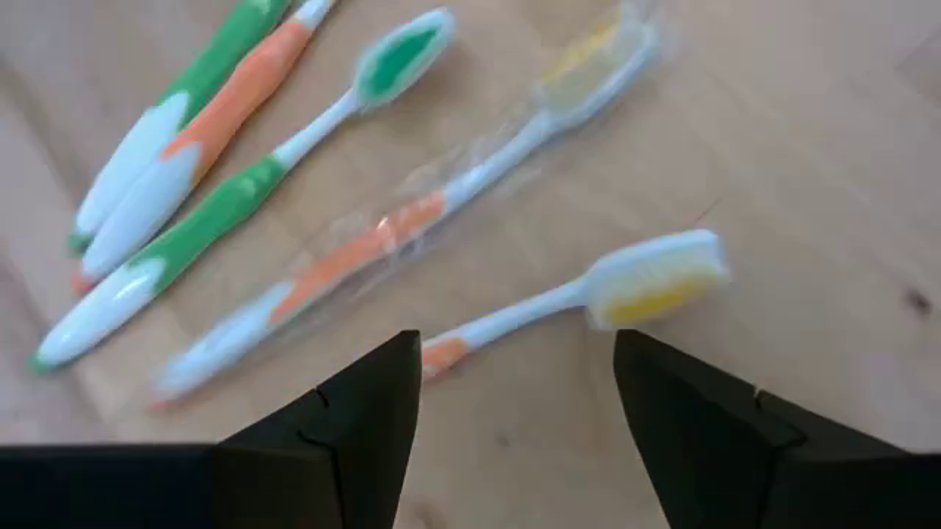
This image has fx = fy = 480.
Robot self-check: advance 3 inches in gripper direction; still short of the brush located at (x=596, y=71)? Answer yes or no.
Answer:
No.
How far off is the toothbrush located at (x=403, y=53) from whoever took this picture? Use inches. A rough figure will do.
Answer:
5 inches or so.
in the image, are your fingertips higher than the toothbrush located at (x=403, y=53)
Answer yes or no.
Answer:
No.
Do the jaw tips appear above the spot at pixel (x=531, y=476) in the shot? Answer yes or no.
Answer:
Yes.
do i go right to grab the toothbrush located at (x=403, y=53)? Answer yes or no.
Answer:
No.
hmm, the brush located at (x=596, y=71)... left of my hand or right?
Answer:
Confirmed: right.
